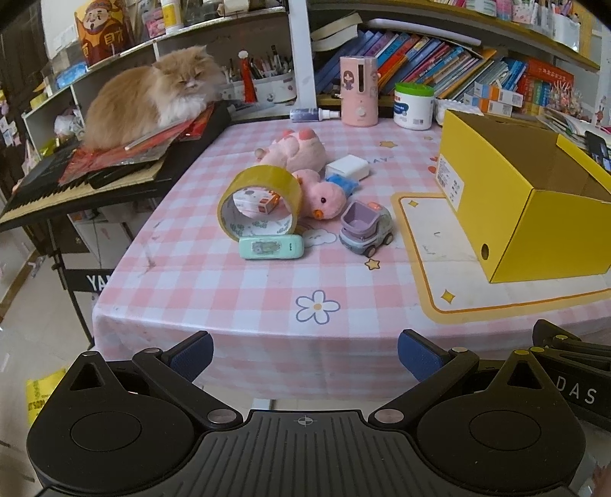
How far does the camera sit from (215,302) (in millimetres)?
271

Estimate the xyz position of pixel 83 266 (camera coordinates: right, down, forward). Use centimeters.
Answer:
(-145.4, 1.6, 143.7)

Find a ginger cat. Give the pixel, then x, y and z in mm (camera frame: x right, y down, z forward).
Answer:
(153, 103), at (-352, -366, 509)

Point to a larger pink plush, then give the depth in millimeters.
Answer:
(296, 147), 364 millimeters

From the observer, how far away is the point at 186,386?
2.83 inches

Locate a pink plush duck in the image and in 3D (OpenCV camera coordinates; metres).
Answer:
[319, 197], at (0.014, -0.075, 0.317)

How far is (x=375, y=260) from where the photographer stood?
0.29 m

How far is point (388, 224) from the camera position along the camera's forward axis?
29.5 cm

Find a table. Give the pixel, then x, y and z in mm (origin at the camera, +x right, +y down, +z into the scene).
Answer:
[237, 291], at (-70, 27, 279)

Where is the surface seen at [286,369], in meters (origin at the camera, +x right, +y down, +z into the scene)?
(-0.020, 0.102, 0.265)

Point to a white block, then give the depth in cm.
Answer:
(348,166), 38.9 cm

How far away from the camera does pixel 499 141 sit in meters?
0.33

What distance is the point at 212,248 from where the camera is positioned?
12.89 inches

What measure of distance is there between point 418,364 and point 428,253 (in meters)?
0.21

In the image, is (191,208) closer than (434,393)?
No

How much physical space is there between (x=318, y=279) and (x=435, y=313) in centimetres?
11.8

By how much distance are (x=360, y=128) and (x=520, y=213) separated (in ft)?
1.51

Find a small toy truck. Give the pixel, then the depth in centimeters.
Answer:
(366,228), 27.3 centimeters

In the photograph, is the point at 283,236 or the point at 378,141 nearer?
the point at 283,236

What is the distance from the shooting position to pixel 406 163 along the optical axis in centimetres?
44.3

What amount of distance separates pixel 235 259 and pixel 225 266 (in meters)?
0.01

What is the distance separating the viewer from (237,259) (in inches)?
12.20

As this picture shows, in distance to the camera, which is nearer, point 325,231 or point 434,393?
point 434,393
